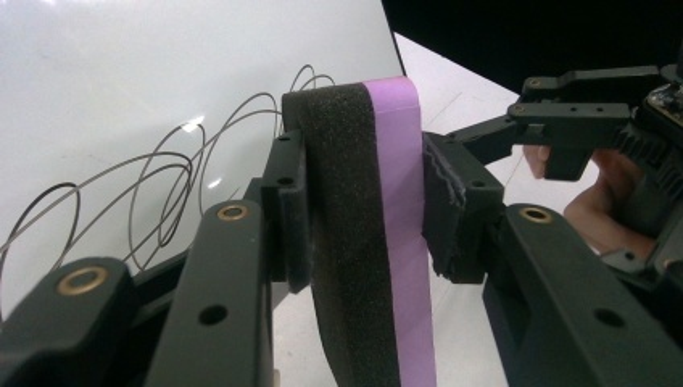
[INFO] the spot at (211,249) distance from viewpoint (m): 0.066
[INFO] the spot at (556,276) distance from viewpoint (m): 0.060
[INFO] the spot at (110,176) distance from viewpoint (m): 0.138
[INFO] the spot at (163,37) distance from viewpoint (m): 0.151
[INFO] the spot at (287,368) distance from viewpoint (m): 0.192
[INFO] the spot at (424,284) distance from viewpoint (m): 0.114
